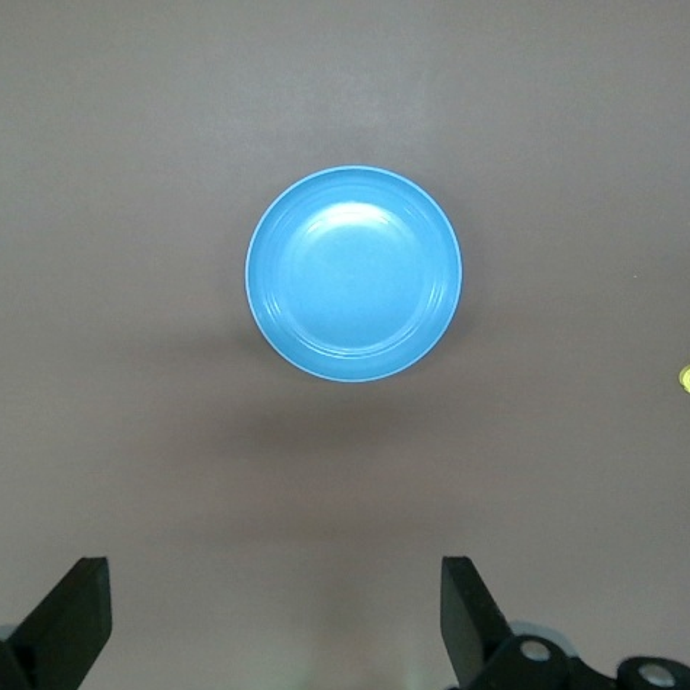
Q1. Measured only along the gripper's pointing direction, how far away from the fingertips is the blue plate at column 355, row 275? Measure in cm. Return JSON.
A1. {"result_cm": 37.7}

Q2. If I wanted my jaws lined up with the blue plate at column 355, row 275, how far would I slide sideways? Measure in cm. Return JSON. Count right as positive.
A2. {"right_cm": 5.0}

Q3. Looking at the wrist feed, should the fingers be moved up or down to point at the blue plate at column 355, row 275? Return JSON.
A3. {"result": "up"}

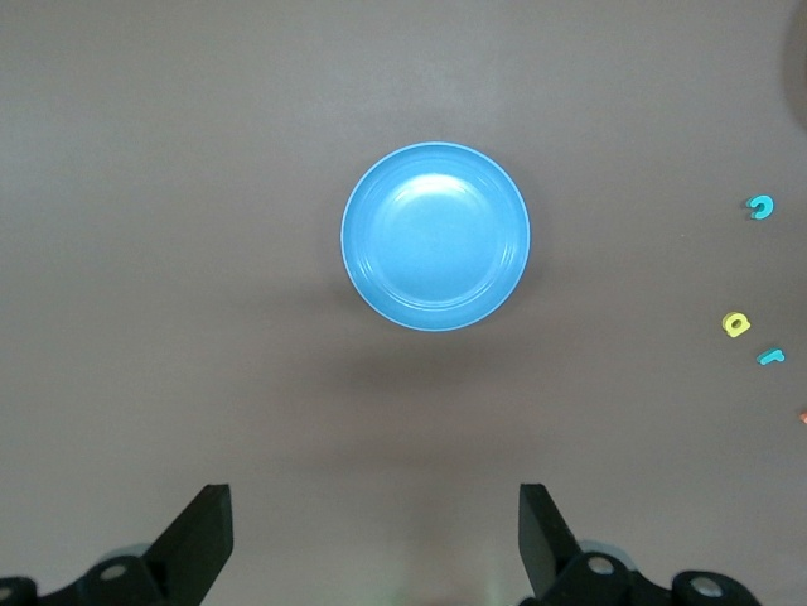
Q4. Measured only along the gripper's pointing direction, how far away from the fingertips is the blue plate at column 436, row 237? Measure in cm. Return JSON.
A4. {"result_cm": 37.4}

Q5. If I wanted my jaws lined up with the blue plate, how far would I slide sideways? Measure in cm. Return JSON. Use signs: + is right.
A5. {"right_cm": 4.1}

Q6. Looking at the wrist feed, should the fingers be moved up or down to point at the blue plate? Return JSON.
A6. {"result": "up"}

